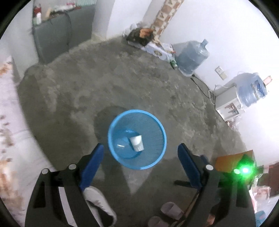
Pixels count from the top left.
[request] What depth would a depth sensor at the camera report for the point at (x=123, y=67)? Give it in cm.
[reply] 78.9
[request] Camera-wise, the point at (x=71, y=115) or the point at (x=173, y=167), which is closer?
[reply] point at (x=71, y=115)
[request] What is the depth value of the point at (x=80, y=131)? Give it in cm.
[reply] 52.9
[request] How far off is the point at (x=159, y=128) from whoever took this picture? Give it in cm.
[reply] 48.0
[request] What is the true 3D distance from the point at (x=71, y=115) to the point at (x=80, y=131)? Give it in cm.
[reply] 11.6
[request] How far off is the point at (x=190, y=143) from whoever took this picture? Give it in cm.
[reply] 75.5
[request] Distance of the point at (x=128, y=150) from the lens? Give it in cm.
[reply] 52.8
[request] Tell me how far it is between the point at (x=173, y=167) and the point at (x=190, y=143). Give it in cm.
[reply] 24.5
